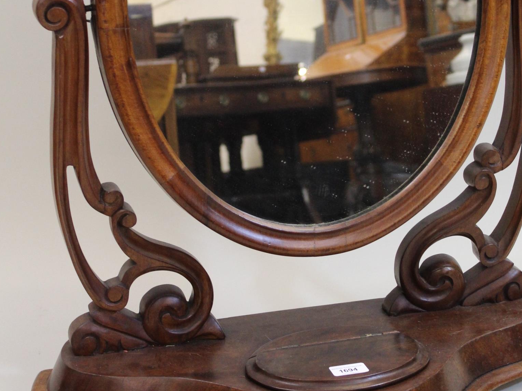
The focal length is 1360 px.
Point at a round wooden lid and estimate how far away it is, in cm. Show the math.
Pixel: (336, 360)
Opposite edges: (245, 369), (426, 355)
Apparent size = sqrt((426 - 245)^2 + (369 - 355)^2) = 182 px
Actual size ≈ 17.6 cm
Depth = focal length * actual size / apparent size = 1360 * 17.6 / 182 = 131.5 cm
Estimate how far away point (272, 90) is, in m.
1.47
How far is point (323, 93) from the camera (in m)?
1.48
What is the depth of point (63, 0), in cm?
132.9
